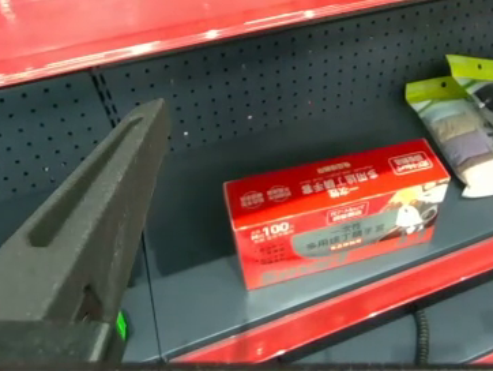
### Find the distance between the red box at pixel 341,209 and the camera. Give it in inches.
It's roughly 18.2 in from the lens.

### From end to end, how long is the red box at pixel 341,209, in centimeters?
around 22.9 cm

